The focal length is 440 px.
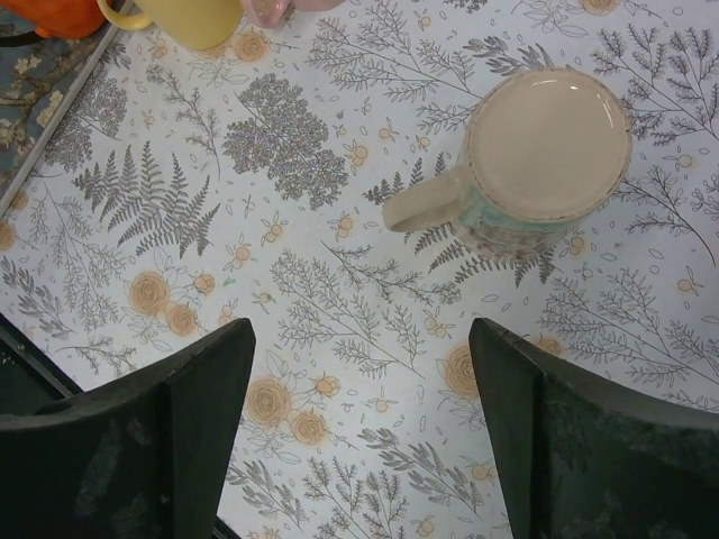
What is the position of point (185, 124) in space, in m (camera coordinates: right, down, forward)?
(-0.161, -0.136, 0.395)

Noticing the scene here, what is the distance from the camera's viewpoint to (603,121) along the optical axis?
0.646 ft

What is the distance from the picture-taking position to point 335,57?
36.9cm

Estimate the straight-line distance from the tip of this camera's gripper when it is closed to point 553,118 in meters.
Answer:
0.14

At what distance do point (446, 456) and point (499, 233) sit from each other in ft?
0.63

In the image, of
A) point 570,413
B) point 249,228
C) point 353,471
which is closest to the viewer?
point 570,413

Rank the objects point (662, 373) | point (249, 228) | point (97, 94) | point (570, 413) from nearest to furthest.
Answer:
1. point (570, 413)
2. point (662, 373)
3. point (249, 228)
4. point (97, 94)

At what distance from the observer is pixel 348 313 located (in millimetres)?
359

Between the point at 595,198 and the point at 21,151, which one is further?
the point at 21,151

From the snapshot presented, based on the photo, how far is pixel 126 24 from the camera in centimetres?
38.6

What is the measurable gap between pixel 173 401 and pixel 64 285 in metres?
0.41

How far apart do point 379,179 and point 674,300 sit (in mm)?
236

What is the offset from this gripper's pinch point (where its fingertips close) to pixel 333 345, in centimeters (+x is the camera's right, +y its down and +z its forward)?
(-2.3, 3.9, 21.2)

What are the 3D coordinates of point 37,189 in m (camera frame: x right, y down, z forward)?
(-0.319, -0.083, 0.425)

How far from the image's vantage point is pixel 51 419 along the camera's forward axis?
67 mm

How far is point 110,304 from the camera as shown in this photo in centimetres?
40.4

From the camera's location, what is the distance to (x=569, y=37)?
1.091 ft

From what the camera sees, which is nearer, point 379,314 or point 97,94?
point 379,314

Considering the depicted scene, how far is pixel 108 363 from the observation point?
40.3cm

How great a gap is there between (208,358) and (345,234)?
10.27 inches

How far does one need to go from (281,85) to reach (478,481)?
1.183ft

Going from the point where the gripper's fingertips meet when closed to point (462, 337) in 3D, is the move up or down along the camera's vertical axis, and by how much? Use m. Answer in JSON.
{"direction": "down", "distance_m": 0.030}

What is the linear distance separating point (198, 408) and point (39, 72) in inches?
18.85

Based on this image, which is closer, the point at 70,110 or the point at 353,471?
the point at 353,471

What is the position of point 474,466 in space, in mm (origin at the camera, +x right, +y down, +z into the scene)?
(85, 148, 336)

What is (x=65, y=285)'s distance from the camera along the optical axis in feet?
1.36

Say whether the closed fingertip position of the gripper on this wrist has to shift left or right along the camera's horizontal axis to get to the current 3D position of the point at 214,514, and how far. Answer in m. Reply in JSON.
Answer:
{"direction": "left", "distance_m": 0.037}
